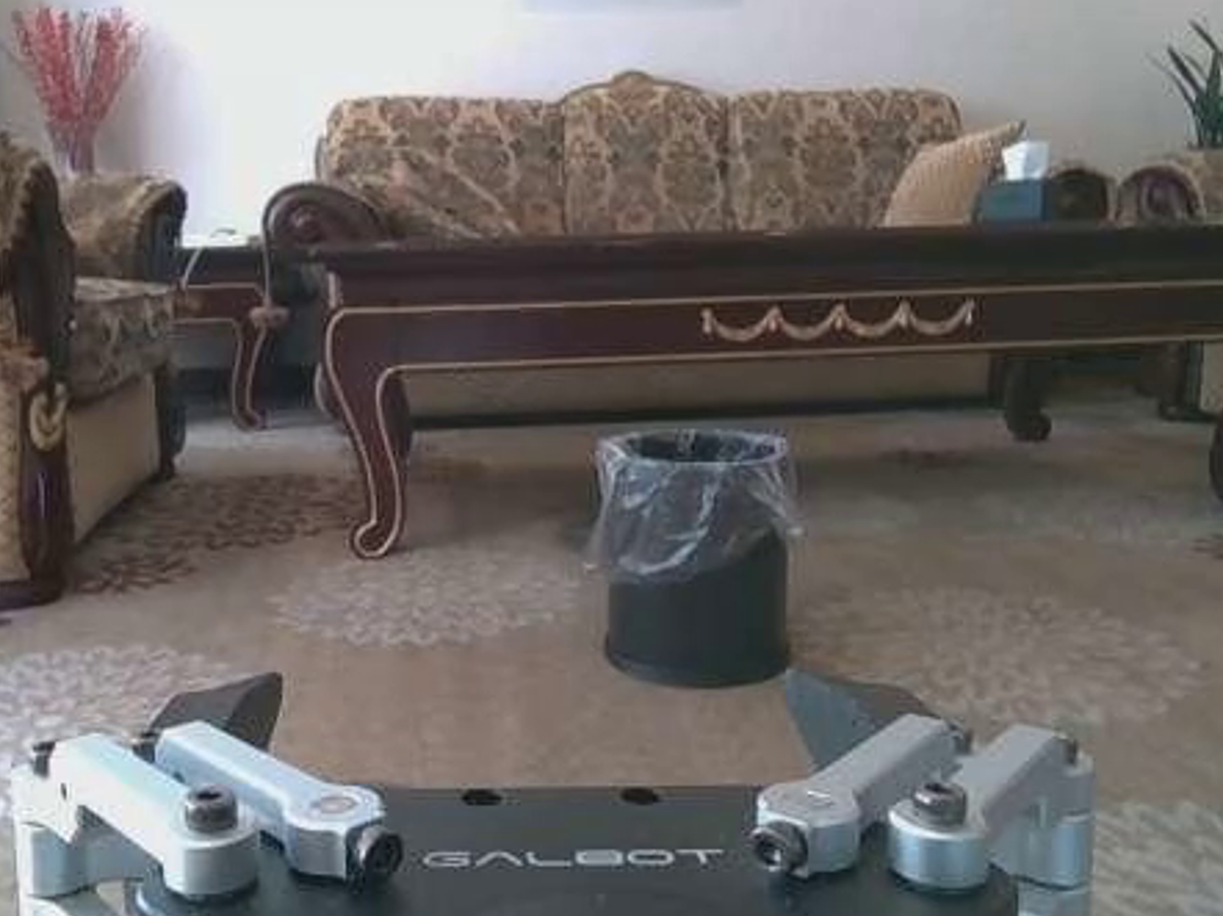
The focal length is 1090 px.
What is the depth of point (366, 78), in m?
3.643
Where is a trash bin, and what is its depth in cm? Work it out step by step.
Pixel: (693, 532)
Opposite edges: (590, 557), (787, 557)
Size in the image = 787 - 590 = 197 px
Actual size ≈ 22.5 cm
Depth = focal length · actual size / size in the image = 1090 · 22.5 / 197 = 124.5 cm
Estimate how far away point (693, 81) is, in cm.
370.7
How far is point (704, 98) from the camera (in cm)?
350.9
